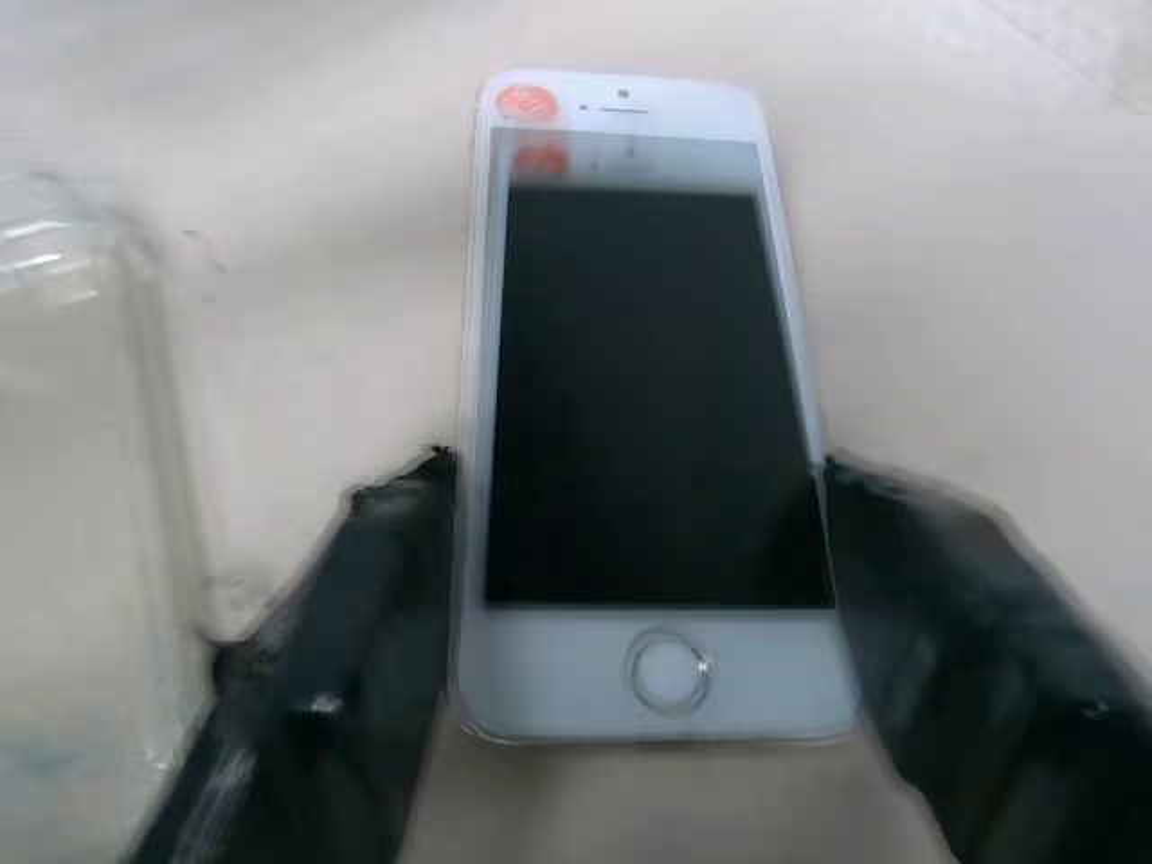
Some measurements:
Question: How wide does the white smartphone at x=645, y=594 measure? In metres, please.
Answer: 0.055 meters

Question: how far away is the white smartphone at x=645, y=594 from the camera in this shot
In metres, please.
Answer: 0.093 meters

